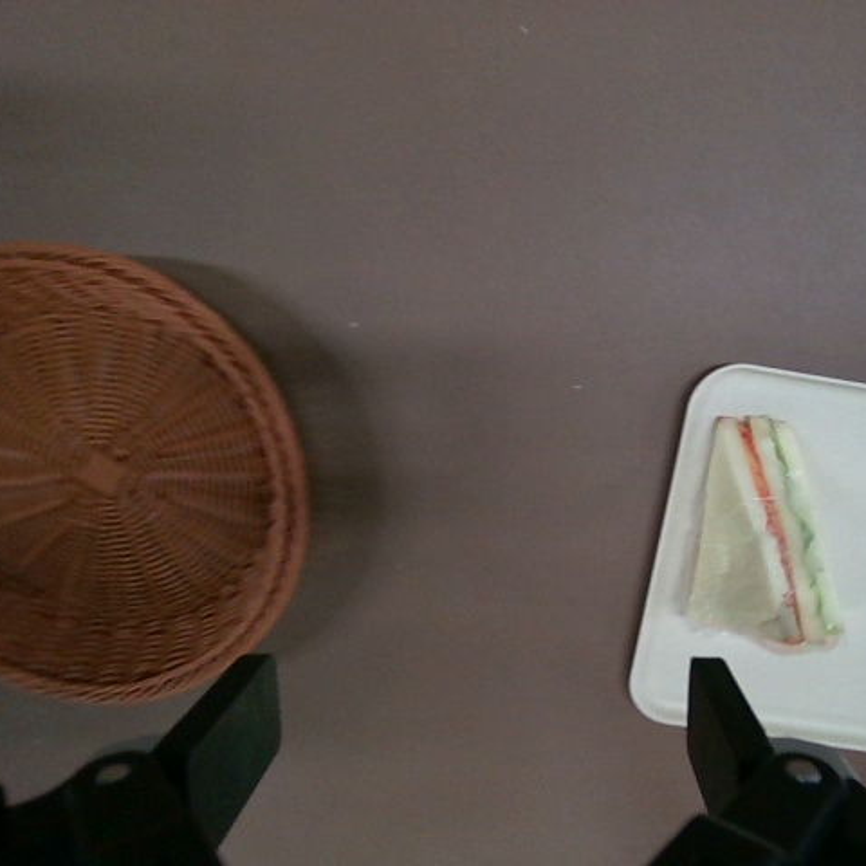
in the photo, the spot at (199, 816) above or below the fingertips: Below
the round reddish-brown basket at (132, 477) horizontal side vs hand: Left
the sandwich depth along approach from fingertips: 27.2 cm
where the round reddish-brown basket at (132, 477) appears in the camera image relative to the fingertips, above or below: Above
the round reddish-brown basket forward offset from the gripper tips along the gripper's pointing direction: 30.0 cm
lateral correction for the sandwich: Right
